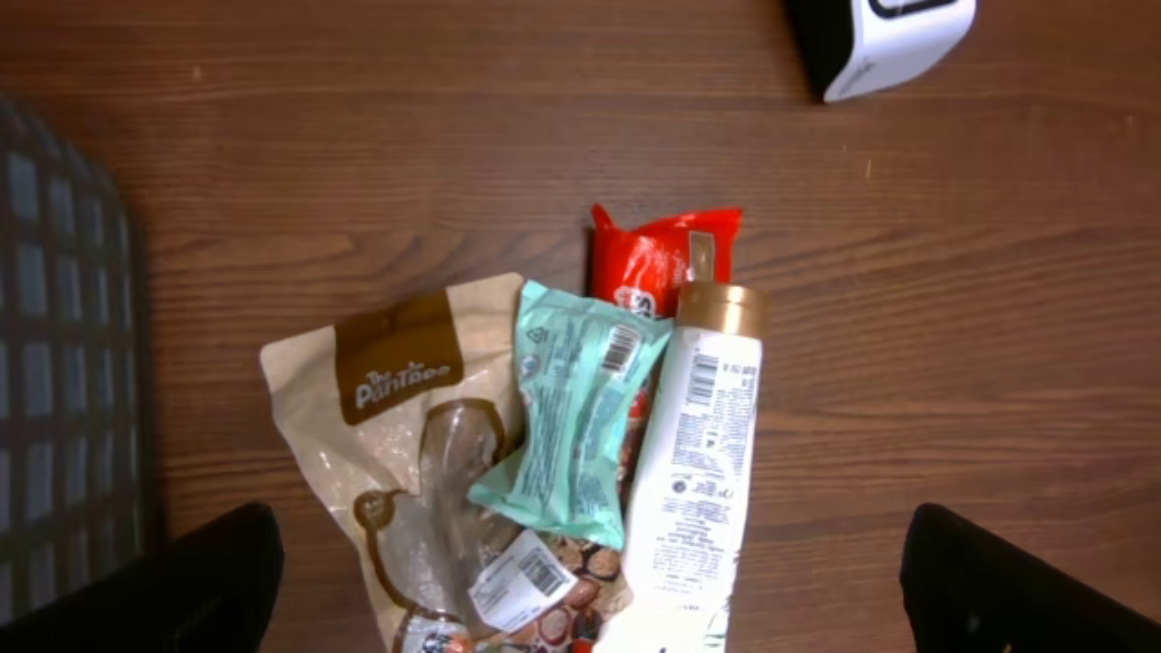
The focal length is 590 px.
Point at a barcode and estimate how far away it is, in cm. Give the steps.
Pixel: (702, 374)
Edges: (698, 403), (706, 357)
Apparent size = √((706 - 698)² + (403 - 357)²) = 47 px
Actual size ≈ 2.4 cm
Depth = focal length · actual size / apparent size = 590 · 2.4 / 47 = 30.1 cm
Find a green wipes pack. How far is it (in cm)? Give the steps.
Pixel: (590, 347)
Edges: (542, 531), (603, 303)
Apparent size = √((603 - 542)² + (531 - 303)²) = 236 px
Actual size ≈ 12.5 cm
Depth = focal length · actual size / apparent size = 590 · 12.5 / 236 = 31.2 cm
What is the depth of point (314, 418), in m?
0.319
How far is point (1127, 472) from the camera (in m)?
0.430
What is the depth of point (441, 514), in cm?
32.1
